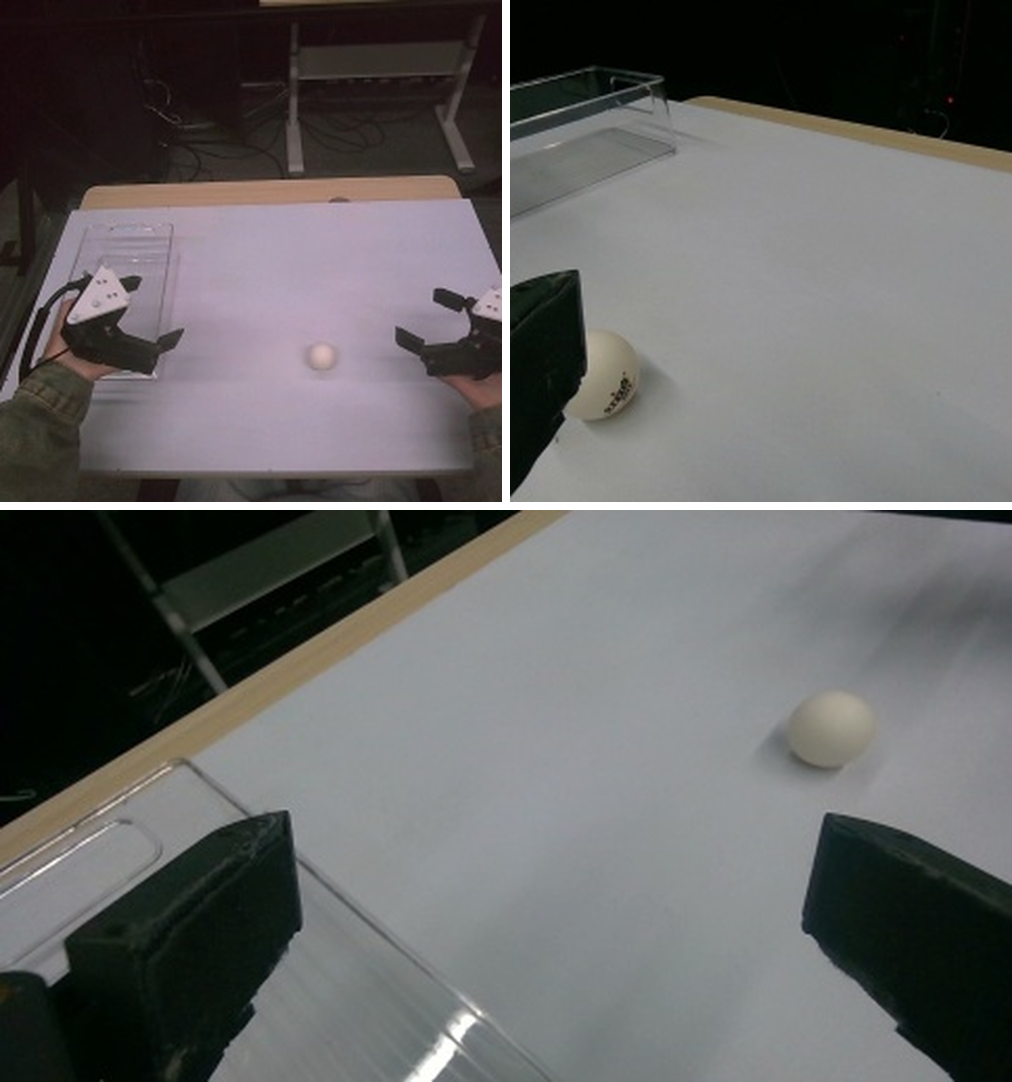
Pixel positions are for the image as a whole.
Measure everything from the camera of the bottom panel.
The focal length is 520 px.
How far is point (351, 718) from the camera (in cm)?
39.4
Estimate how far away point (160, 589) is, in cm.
144.9
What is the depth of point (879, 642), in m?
0.351
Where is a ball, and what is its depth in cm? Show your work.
Pixel: (831, 730)
Edge pixels: (806, 698), (854, 761)
Apparent span = sqrt((854 - 806)^2 + (761 - 698)^2) = 79 px
Actual span: about 4.0 cm
Depth = focal length * actual span / apparent span = 520 * 4.0 / 79 = 26.3 cm
